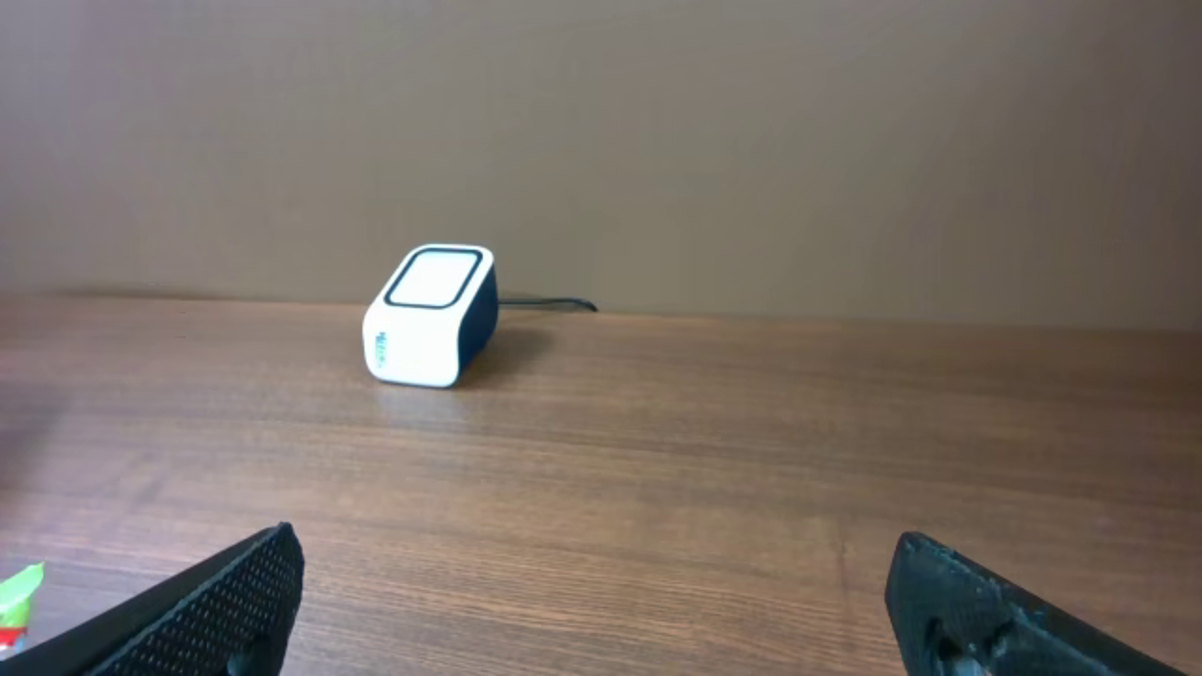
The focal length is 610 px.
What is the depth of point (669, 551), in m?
0.34
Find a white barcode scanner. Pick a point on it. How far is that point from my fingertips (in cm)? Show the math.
Where the fingertips would meet: pixel (594, 559), depth: about 9.5 cm
White barcode scanner: pixel (432, 312), depth: about 50.1 cm
Forward = object depth - fingertip depth = 50.1 - 9.5 = 40.6 cm
Right of the fingertips: about -13.3 cm
Down from the fingertips: about -5.4 cm
Distance = sqrt(forward^2 + right^2 + down^2) = sqrt(40.6^2 + (-13.3)^2 + (-5.4)^2) = 43.1 cm
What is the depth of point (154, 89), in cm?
61.9
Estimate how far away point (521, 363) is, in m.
0.55
